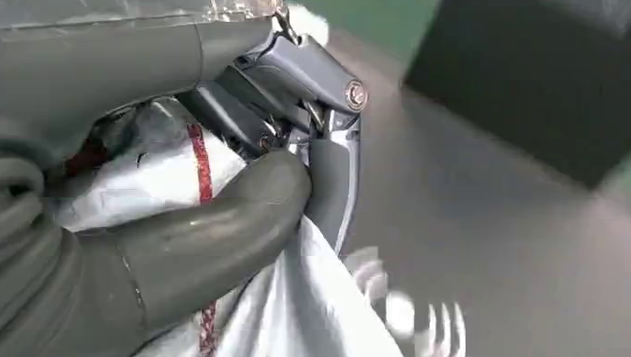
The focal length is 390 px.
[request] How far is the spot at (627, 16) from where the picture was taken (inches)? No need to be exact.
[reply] 7 in from the camera.
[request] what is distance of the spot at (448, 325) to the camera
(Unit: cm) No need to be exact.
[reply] It's roughly 14 cm from the lens.
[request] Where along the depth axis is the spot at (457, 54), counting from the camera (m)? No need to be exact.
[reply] It's 0.25 m away.
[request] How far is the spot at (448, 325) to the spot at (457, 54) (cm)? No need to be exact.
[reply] My estimate is 18 cm.
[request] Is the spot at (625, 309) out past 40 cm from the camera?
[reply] no
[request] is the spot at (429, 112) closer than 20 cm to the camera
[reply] no
